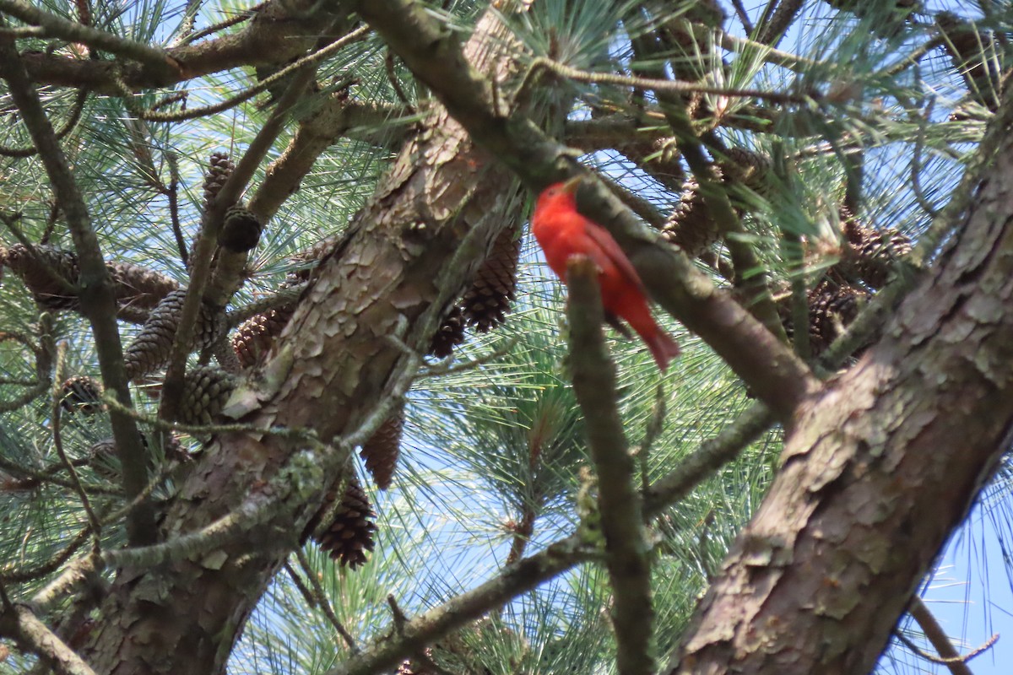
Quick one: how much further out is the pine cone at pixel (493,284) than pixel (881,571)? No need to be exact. around 52cm
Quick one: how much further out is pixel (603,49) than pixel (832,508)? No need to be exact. around 13cm
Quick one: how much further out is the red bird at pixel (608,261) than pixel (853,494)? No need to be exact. around 24cm
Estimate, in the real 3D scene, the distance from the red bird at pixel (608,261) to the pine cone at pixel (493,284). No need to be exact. around 29cm
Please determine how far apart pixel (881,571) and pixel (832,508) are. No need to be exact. around 4cm
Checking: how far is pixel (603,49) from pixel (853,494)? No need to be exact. around 34cm
